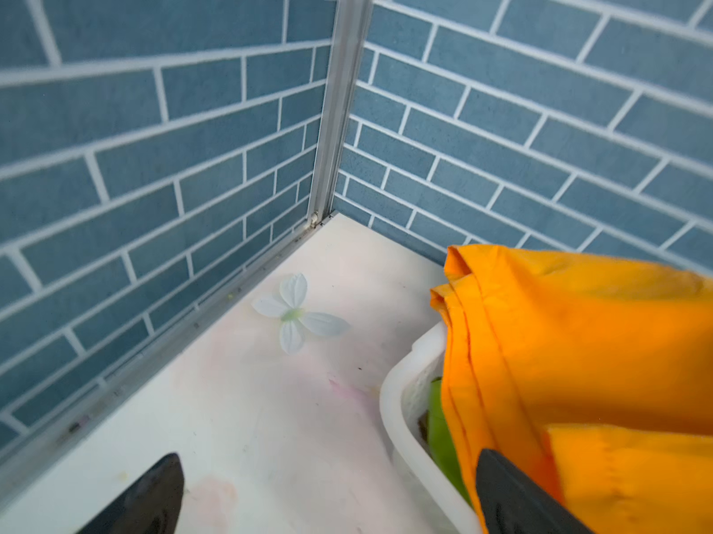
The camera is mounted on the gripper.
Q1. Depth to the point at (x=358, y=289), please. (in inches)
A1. Its depth is about 16.2 in.

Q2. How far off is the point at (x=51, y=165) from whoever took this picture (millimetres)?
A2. Maybe 182 mm.

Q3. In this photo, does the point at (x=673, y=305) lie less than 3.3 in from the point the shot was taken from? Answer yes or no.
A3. no

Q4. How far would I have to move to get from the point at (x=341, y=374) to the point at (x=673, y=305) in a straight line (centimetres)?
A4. Estimated: 25.2 cm.

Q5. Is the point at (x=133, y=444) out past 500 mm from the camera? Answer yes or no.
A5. no

